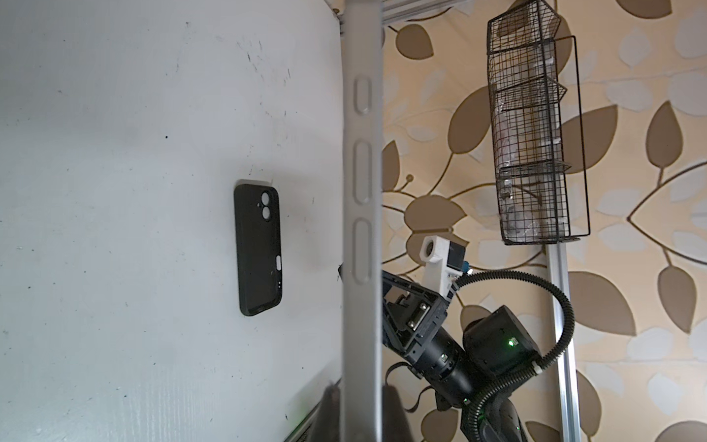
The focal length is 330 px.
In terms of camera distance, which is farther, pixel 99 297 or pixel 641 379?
pixel 641 379

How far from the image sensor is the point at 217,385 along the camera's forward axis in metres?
0.35

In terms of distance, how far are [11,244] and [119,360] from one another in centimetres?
10.9

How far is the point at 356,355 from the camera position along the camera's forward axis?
0.07 meters

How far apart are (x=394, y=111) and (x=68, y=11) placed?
0.61 metres

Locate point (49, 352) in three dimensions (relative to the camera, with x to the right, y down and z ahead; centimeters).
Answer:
(-20.1, 8.1, 22.3)

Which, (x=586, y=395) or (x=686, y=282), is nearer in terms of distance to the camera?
(x=686, y=282)

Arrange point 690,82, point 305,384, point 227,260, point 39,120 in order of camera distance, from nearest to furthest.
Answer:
point 39,120, point 227,260, point 305,384, point 690,82

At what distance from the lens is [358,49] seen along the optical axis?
2.61 inches

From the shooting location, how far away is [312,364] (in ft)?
1.78

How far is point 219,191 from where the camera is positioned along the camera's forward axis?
1.230 ft

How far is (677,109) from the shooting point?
569 mm

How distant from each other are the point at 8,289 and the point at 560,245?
0.72m

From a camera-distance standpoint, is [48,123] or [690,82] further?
[690,82]

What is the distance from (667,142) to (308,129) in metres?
0.64

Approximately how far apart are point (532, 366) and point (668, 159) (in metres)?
0.50

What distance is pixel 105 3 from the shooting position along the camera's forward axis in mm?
272

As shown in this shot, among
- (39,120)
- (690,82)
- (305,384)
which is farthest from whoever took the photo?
(690,82)

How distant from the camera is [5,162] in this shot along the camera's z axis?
0.21 m

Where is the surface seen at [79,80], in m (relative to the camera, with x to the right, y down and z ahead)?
(-0.206, -0.099, 0.251)

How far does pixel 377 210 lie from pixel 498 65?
0.69 meters

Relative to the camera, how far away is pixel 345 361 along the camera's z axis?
0.220 ft

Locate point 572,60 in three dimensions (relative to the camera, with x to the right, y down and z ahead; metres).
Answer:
(0.425, -0.291, 0.623)
